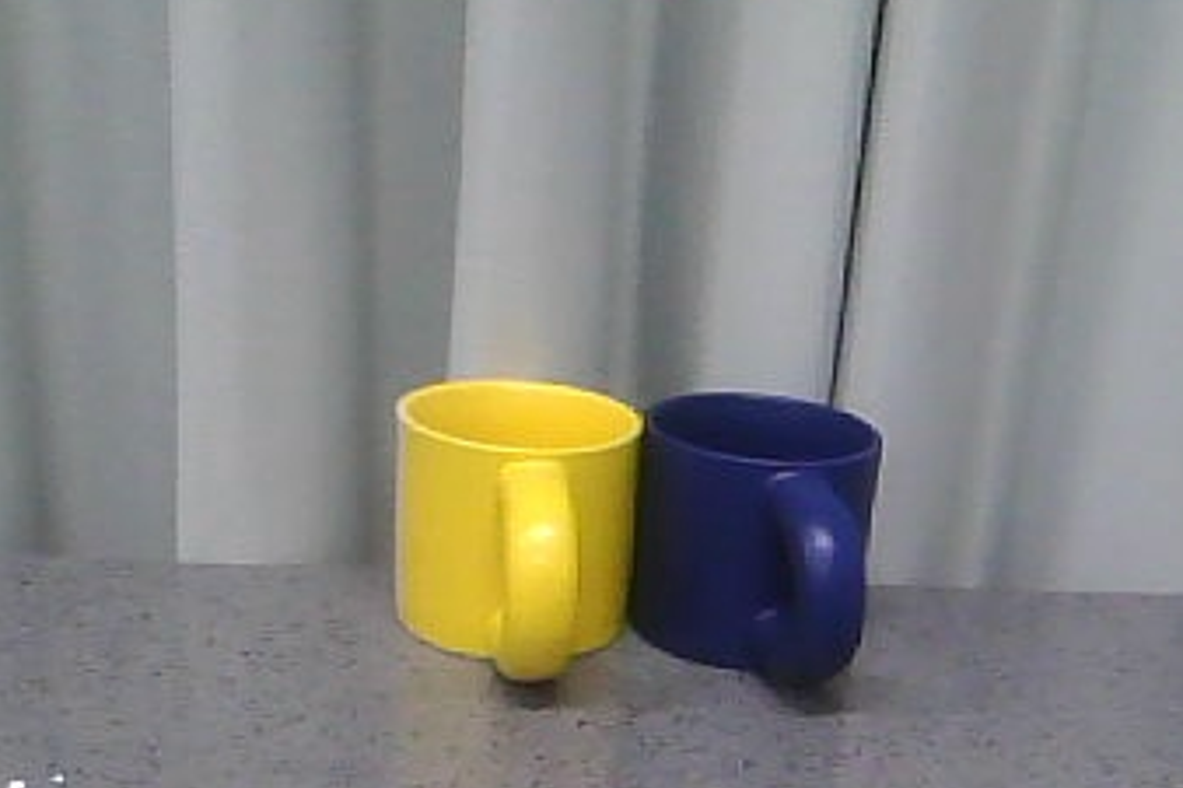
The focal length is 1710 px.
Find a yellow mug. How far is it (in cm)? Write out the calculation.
Pixel: (516, 485)
Endpoints: (398, 519), (632, 538)
Size in pixels = sqrt((632 - 398)^2 + (538 - 519)^2) = 235 px
Real size ≈ 8.3 cm
Distance from the camera = focal length * real size / size in pixels = 1710 * 8.3 / 235 = 60.4 cm
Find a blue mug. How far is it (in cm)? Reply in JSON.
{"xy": [757, 485], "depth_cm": 58.9}
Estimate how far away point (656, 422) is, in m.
0.657
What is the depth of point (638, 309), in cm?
68.0
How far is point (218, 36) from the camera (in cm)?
59.4
